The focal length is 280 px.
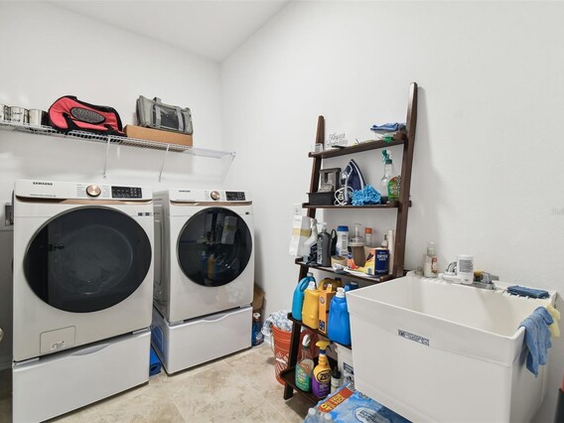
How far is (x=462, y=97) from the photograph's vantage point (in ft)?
4.40

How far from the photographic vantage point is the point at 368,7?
1.70 m

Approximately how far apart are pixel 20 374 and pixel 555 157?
2.63 m

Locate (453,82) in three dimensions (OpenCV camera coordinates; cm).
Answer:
(80, -61, 137)

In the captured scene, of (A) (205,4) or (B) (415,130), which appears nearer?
(B) (415,130)

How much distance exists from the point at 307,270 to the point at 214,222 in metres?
0.79

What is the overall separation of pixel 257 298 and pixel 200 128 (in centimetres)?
181

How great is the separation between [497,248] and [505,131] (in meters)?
0.49

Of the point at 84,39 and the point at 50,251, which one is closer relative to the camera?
the point at 50,251

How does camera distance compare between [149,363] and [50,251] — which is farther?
[149,363]

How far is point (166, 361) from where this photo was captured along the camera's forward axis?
1966mm

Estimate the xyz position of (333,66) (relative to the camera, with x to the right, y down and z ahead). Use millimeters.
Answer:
(337, -972, 1909)

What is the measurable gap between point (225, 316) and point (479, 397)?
1706 mm

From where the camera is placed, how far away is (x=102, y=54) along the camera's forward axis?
93.0 inches

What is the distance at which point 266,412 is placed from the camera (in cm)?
163

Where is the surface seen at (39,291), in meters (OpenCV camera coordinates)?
(-1.28, 0.42, 1.43)

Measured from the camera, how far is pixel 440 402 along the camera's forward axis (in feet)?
2.87

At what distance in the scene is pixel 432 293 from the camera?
1298 millimetres

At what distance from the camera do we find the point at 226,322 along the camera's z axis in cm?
217

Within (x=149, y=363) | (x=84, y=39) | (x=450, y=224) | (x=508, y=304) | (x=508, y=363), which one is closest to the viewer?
(x=508, y=363)

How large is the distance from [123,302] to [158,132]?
56.0 inches

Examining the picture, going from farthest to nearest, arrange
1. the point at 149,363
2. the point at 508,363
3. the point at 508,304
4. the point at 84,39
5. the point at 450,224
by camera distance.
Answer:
the point at 84,39 > the point at 149,363 > the point at 450,224 > the point at 508,304 > the point at 508,363

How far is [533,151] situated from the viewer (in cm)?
116
